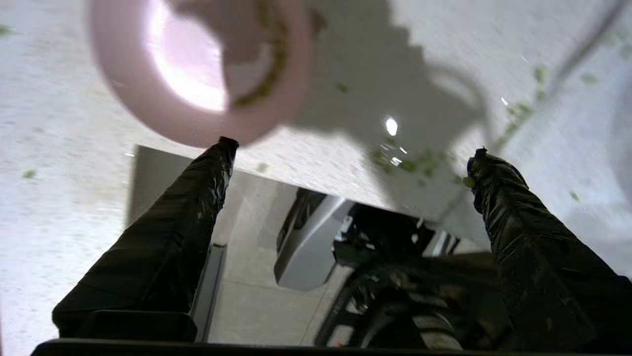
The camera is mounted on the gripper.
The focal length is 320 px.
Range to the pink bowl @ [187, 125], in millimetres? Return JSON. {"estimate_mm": 256}
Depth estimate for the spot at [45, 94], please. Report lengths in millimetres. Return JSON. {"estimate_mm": 226}
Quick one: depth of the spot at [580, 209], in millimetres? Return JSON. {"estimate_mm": 310}
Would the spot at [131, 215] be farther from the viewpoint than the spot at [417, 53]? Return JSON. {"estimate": true}
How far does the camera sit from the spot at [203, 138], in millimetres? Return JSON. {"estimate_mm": 259}
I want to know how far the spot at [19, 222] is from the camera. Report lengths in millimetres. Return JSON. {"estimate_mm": 271}
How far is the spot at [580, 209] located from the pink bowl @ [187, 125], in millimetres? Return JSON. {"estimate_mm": 372}
